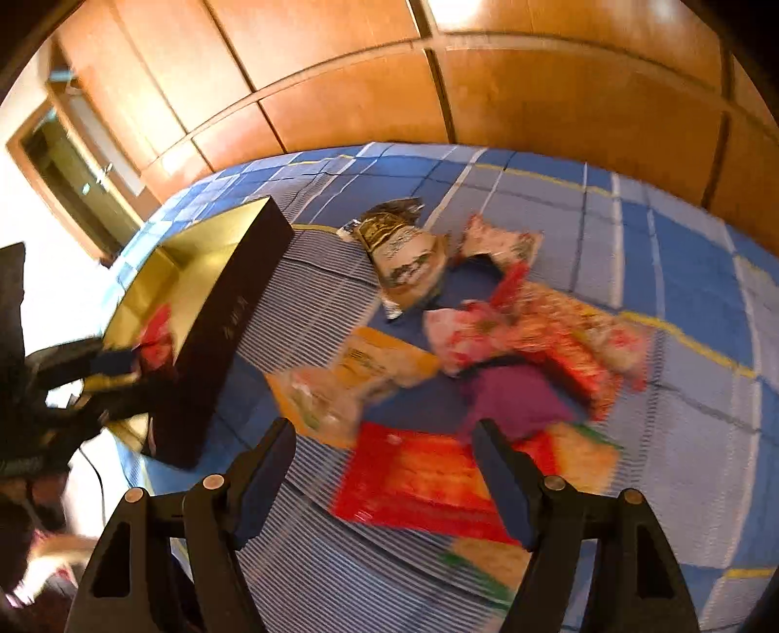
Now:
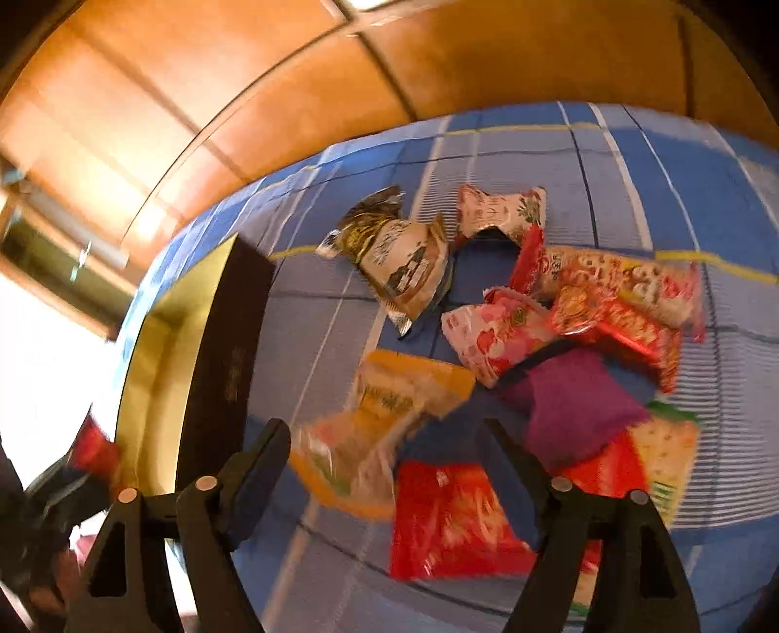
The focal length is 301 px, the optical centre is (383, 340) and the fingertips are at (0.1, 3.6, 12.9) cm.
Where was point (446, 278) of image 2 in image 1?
[438, 284]
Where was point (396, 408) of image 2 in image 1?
[372, 372]
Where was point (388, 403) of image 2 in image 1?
[366, 367]
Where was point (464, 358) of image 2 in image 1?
[435, 348]
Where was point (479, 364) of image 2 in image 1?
[445, 356]
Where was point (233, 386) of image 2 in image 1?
[232, 327]
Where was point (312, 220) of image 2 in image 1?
[337, 205]
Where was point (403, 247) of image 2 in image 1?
[411, 249]
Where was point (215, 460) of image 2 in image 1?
[199, 382]
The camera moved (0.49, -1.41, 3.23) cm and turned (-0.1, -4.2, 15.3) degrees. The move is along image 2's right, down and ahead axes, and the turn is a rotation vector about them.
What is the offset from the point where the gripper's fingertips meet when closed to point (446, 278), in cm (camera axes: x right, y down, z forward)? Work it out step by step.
Same point in image 1: (438, 284)
Lens distortion: small
With the camera's turn undone = (438, 284) rotated by (0.1, 4.2, -15.3) degrees = (444, 267)
Shift in y = 267 - 278 = -11 px
Pixels from centre = 267 - 340 = -73 px
Depth = (focal length · move down - pixels from centre · move ahead) / shift = (301 · (-1.41) - (-73) · 3.23) / (-11) = (-424.41 - (-235.79)) / (-11) = -188.62 / (-11) = 17.1 cm
Right of the camera = (x - centre x) · depth / focal length = (446 - 383) · 17.1 / 301 = 3.6 cm
Down from the camera = (y - centre y) · depth / focal length = (278 - 340) · 17.1 / 301 = -3.5 cm
Offset = (right, down, depth) - fingertips = (3.6, -3.5, 17.1) - (0.1, 3.6, 12.9) = (3.5, -7.1, 4.2) cm
Would the fingertips close on that exact spot? no
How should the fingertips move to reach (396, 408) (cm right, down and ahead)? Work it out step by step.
Same point in image 1: (372, 372)
Lens distortion: small
With the camera's turn undone = (372, 372) rotated by (0.1, 4.2, -15.3) degrees = (403, 370)
Shift in y = 370 - 408 = -38 px
Pixels from centre = 370 - 340 = 30 px
Depth = (focal length · move down - pixels from centre · move ahead) / shift = (301 · (-1.41) - 30 · 3.23) / (-38) = (-424.41 - 96.9) / (-38) = -521.31 / (-38) = 13.7 cm
Right of the camera = (x - centre x) · depth / focal length = (396 - 383) · 13.7 / 301 = 0.6 cm
Down from the camera = (y - centre y) · depth / focal length = (408 - 340) · 13.7 / 301 = 3.1 cm
Offset = (right, down, depth) - fingertips = (0.6, 3.1, 13.7) - (0.1, 3.6, 12.9) = (0.5, -0.5, 0.8) cm
Would the fingertips close on that exact spot? maybe
